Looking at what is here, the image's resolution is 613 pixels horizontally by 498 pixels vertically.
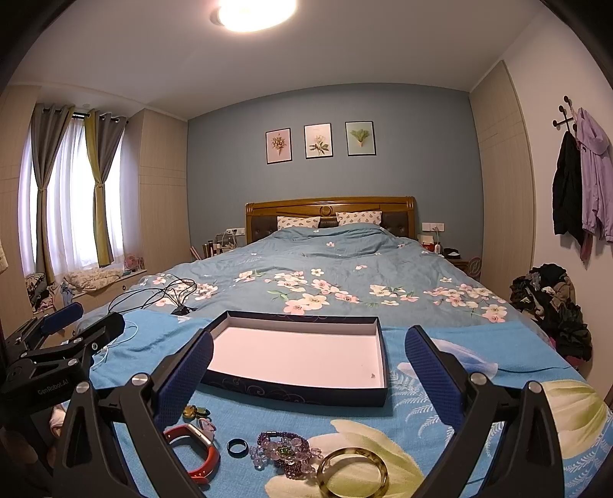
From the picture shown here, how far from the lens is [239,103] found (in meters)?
2.330

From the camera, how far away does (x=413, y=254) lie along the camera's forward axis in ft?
4.641

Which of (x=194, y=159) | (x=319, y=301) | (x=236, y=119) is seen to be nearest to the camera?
(x=319, y=301)

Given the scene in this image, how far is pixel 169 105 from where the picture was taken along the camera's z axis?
1953 millimetres

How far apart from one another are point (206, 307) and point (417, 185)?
88.97 inches

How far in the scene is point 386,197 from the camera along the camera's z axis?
2.193 metres

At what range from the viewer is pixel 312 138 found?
2.269 metres

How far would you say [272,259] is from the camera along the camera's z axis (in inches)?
49.31

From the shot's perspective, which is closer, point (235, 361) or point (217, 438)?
point (217, 438)

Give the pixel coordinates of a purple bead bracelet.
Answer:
(286, 452)

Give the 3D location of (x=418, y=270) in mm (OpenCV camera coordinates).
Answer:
(558, 25, 1099)

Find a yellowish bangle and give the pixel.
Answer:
[353, 473]

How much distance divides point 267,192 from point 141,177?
4.904 ft

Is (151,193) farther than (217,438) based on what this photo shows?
Yes

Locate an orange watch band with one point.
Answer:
(199,452)

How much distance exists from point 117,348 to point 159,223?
100.06 inches

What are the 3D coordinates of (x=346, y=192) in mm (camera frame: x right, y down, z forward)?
(401, -750, 2327)

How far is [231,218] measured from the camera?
268.0 centimetres

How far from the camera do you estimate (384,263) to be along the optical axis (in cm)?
126.2

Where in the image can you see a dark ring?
(238, 447)

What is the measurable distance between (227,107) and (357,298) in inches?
114.28
